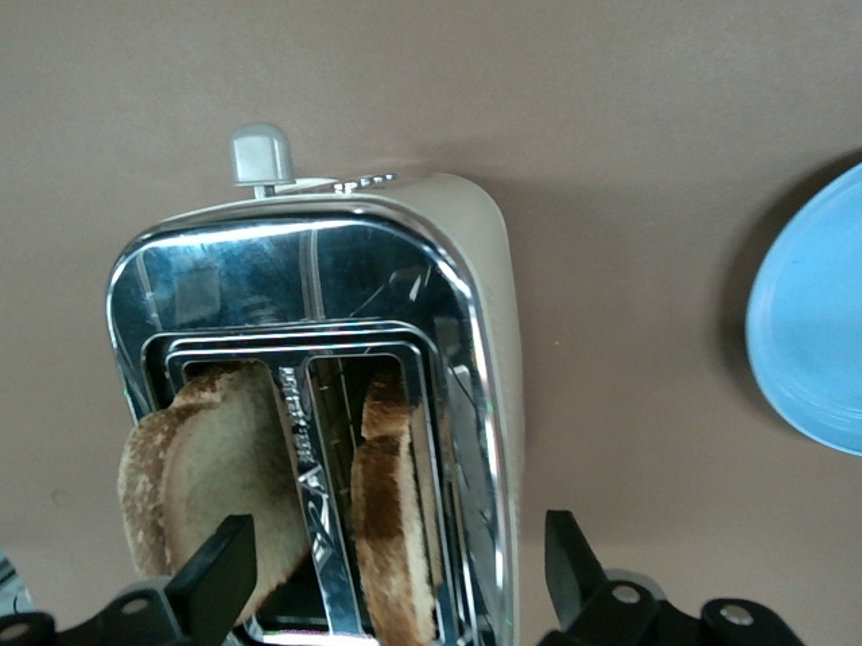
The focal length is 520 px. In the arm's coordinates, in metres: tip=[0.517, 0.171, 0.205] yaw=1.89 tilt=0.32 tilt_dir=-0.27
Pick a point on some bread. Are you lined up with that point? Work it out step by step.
Bread: pixel (387, 514)
Spot straight below the gripper: (420, 473)
Offset right in the image ≈ -0.008 m
Offset up in the image ≈ -0.005 m
Image right, in the arm's axes = (cos(yaw), sin(yaw)) = (cos(1.89), sin(1.89)) = (-0.314, 0.949)
Image up, in the arm's axes = (-sin(yaw), cos(yaw)) = (-0.949, -0.314)
Move = offset right × image right + offset up × image up = -0.008 × (-0.314, 0.949) + (-0.005) × (-0.949, -0.314) = (0.007, -0.006) m
Target = tip + move = (0.517, 0.171) + (0.007, -0.006) = (0.524, 0.165) m
Distance to move = √(0.007² + (-0.006)²) = 0.009 m
Lined up (within 0.02 m)? 0.009 < 0.02, so yes
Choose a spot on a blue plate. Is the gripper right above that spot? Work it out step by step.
Blue plate: pixel (803, 323)
Spot straight below the gripper: (420, 473)
Offset right in the image ≈ 0.207 m
Offset up in the image ≈ 0.002 m
Image right, in the arm's axes = (cos(yaw), sin(yaw)) = (cos(1.89), sin(1.89)) = (-0.314, 0.949)
Image up, in the arm's axes = (-sin(yaw), cos(yaw)) = (-0.949, -0.314)
Move = offset right × image right + offset up × image up = 0.207 × (-0.314, 0.949) + 0.002 × (-0.949, -0.314) = (-0.067, 0.196) m
Target = tip + move = (0.517, 0.171) + (-0.067, 0.196) = (0.450, 0.367) m
Distance to move = √((-0.067)² + 0.196²) = 0.207 m
Lined up (within 0.02 m)? 0.207 ≥ 0.02, so no
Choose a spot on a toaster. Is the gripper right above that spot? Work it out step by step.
Toaster: pixel (313, 279)
Spot straight below the gripper: (420, 473)
Offset right in the image ≈ -0.038 m
Offset up in the image ≈ 0.070 m
Image right, in the arm's axes = (cos(yaw), sin(yaw)) = (cos(1.89), sin(1.89)) = (-0.314, 0.949)
Image up, in the arm's axes = (-sin(yaw), cos(yaw)) = (-0.949, -0.314)
Move = offset right × image right + offset up × image up = -0.038 × (-0.314, 0.949) + 0.070 × (-0.949, -0.314) = (-0.054, -0.058) m
Target = tip + move = (0.517, 0.171) + (-0.054, -0.058) = (0.463, 0.113) m
Distance to move = √((-0.054)² + (-0.058)²) = 0.079 m
Lined up (within 0.02 m)? 0.079 ≥ 0.02, so no
